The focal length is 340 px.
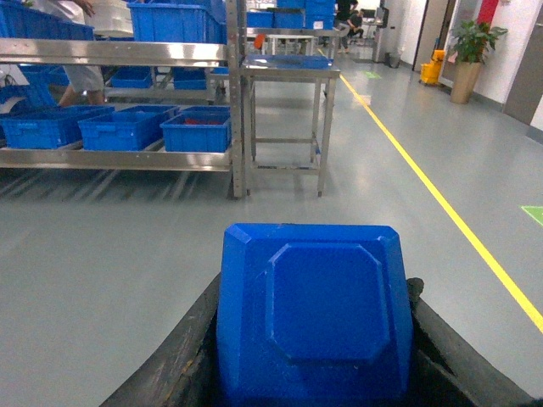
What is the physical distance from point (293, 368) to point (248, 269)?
0.069 ft

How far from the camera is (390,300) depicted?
0.07 metres

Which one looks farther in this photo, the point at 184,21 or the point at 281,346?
the point at 184,21

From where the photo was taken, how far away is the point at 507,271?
65.21 inches

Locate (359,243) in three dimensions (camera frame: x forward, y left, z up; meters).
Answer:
(0.073, -0.017, -0.007)

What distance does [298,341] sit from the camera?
6.6 centimetres

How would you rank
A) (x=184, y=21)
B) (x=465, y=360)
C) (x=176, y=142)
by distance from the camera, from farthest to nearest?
1. (x=176, y=142)
2. (x=184, y=21)
3. (x=465, y=360)

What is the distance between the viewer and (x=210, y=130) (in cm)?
184.0

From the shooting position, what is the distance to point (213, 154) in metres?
1.88

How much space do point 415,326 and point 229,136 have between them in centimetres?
201.5

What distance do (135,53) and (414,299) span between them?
6.037ft

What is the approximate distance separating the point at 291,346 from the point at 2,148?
2.36 m

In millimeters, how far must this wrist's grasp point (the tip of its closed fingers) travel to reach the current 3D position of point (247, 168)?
2071

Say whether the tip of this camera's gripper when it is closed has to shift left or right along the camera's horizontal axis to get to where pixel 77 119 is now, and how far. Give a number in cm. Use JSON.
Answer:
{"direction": "left", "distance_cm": 121.1}

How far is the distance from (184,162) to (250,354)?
192.8 centimetres

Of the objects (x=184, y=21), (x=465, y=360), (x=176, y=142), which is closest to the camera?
(x=465, y=360)

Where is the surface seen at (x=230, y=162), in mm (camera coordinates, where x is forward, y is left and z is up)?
(1950, 281, 282)

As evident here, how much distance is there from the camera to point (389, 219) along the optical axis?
6.657ft

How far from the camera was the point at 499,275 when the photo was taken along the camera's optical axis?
5.306 feet

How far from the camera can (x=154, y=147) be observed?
1971mm

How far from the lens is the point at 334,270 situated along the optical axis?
2.75 inches

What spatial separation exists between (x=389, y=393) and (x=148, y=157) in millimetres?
1984

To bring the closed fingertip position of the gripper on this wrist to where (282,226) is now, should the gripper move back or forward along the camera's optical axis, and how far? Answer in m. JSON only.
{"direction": "back", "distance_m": 0.023}

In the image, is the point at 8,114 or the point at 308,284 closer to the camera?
the point at 308,284

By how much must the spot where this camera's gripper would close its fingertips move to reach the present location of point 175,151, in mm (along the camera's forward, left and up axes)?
(1797, 587, 359)

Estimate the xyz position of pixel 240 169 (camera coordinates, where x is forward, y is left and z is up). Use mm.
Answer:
(2072, 237, 259)
